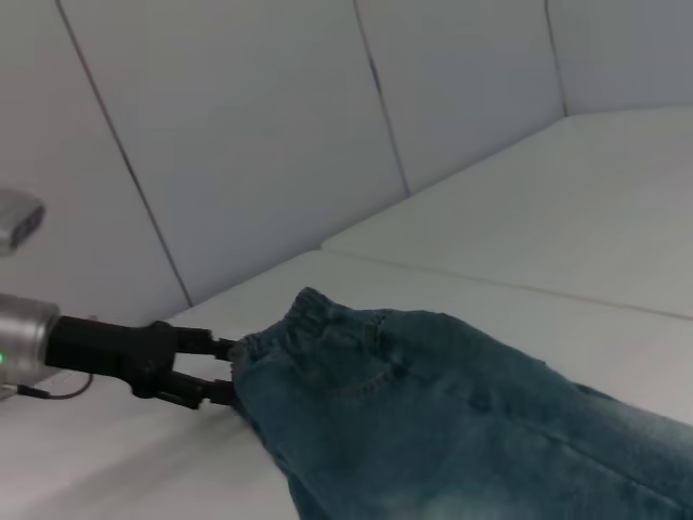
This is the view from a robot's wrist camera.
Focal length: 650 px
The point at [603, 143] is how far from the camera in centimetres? 100.4 centimetres
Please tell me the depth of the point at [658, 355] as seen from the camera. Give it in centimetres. 46.1 centimetres
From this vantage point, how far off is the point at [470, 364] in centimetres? 48.2 centimetres
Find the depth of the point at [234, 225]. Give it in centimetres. 90.7 centimetres
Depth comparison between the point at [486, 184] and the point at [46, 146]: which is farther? The point at [486, 184]
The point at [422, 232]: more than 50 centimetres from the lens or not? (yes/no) Yes
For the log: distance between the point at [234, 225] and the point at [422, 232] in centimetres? 26.0 centimetres
